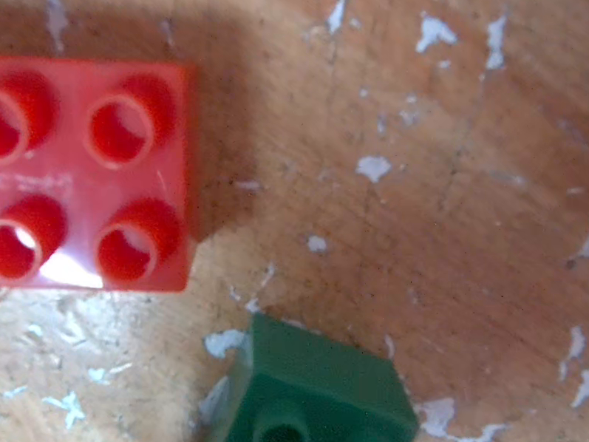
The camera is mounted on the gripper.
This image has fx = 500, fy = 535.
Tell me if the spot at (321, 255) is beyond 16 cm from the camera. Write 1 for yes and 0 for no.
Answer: 0
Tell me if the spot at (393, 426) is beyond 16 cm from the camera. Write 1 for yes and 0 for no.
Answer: 0
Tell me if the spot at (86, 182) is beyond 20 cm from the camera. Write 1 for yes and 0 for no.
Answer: 0
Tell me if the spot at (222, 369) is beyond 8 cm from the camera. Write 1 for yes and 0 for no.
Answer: 1
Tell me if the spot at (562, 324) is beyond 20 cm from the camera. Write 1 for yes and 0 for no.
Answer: 0
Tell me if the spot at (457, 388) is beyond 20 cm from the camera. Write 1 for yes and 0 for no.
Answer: 0
